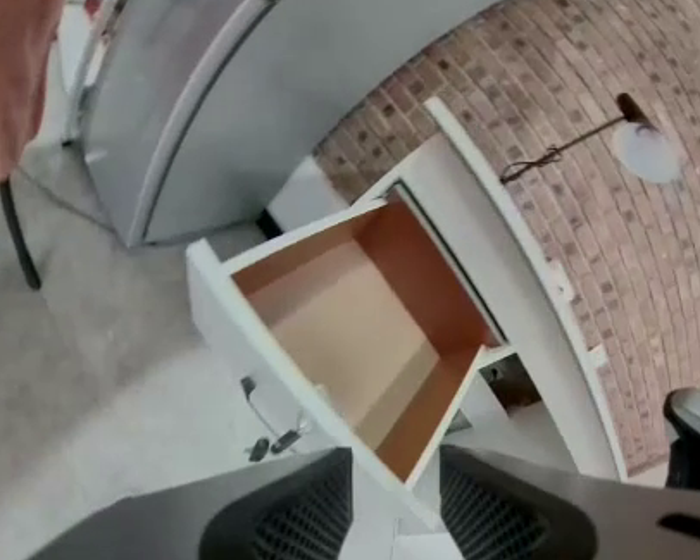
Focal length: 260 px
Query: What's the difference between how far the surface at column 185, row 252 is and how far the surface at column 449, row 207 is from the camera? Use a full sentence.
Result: The surface at column 185, row 252 is more remote from the camera than the surface at column 449, row 207 by 44.0 cm.
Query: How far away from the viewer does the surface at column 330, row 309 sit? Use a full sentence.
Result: Along the camera's viewing axis, the surface at column 330, row 309 is 38.2 cm out.
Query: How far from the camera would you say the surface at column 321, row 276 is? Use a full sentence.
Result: In this image, the depth of the surface at column 321, row 276 is roughly 39.8 cm.
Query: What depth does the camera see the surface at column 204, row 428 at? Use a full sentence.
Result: The camera is separated from the surface at column 204, row 428 by 54.2 cm.
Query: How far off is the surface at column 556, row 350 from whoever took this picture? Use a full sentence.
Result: The photo places the surface at column 556, row 350 at a depth of 30.1 cm.
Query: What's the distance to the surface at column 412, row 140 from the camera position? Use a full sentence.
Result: The surface at column 412, row 140 sits 80.2 cm from the camera.
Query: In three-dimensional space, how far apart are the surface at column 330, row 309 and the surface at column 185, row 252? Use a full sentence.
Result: The distance of the surface at column 330, row 309 from the surface at column 185, row 252 is about 63.3 cm.
